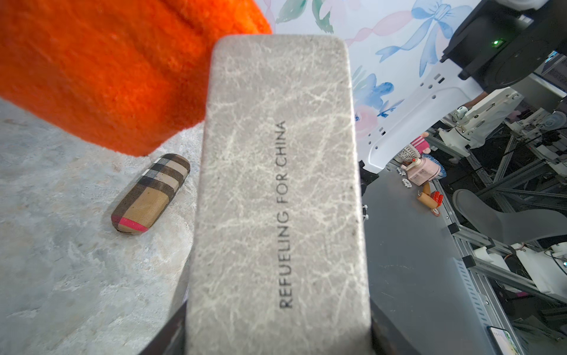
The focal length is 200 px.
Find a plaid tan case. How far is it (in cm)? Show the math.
Position in the image: (150, 194)
Endpoints: (137, 182), (166, 207)
Span in pixels = √((166 − 137)² + (207 − 182)²) = 38 px
True span ≈ 6.3 cm
Distance from the camera = focal length × true span ÷ span in pixels = 200 × 6.3 ÷ 38 = 33.2 cm
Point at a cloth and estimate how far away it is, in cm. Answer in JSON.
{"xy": [107, 77], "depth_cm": 9.1}
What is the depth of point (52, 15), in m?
0.076
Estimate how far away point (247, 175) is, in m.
0.078
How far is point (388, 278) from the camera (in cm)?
46.4
